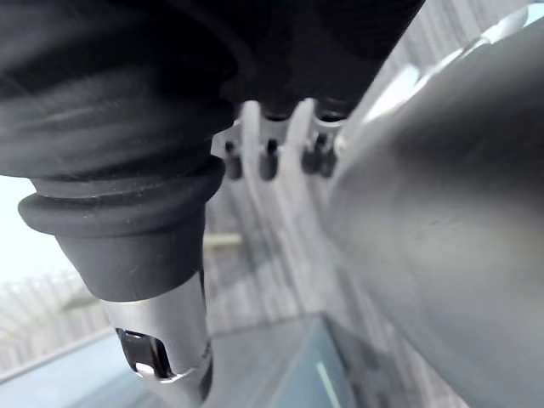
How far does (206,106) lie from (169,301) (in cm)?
4.8

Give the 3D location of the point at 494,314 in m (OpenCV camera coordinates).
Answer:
(0.100, 0.044, 0.110)

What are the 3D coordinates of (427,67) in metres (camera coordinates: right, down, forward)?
(0.322, -0.291, 0.504)

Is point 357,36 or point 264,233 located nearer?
point 357,36

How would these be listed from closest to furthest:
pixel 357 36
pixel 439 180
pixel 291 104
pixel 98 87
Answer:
1. pixel 98 87
2. pixel 357 36
3. pixel 291 104
4. pixel 439 180

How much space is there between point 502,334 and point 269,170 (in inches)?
6.14

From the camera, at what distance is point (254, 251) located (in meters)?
0.675

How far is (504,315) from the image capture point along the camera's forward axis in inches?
4.19

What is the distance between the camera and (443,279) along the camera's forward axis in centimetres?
12.9

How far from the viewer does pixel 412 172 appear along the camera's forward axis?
0.149 metres

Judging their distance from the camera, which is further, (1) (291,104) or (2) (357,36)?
(1) (291,104)

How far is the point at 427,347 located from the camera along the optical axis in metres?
0.155

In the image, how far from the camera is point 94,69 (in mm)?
40

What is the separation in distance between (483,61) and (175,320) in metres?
0.181

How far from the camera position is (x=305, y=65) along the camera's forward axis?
78mm

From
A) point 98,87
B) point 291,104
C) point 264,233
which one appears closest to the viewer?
point 98,87

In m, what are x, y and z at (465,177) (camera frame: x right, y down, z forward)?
(0.093, -0.017, 0.118)

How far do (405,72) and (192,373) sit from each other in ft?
2.077

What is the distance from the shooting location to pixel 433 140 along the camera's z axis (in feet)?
0.451

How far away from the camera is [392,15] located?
2.41 inches

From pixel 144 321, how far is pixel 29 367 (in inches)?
29.42

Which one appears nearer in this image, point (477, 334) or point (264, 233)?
point (477, 334)

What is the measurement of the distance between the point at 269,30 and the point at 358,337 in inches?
25.22
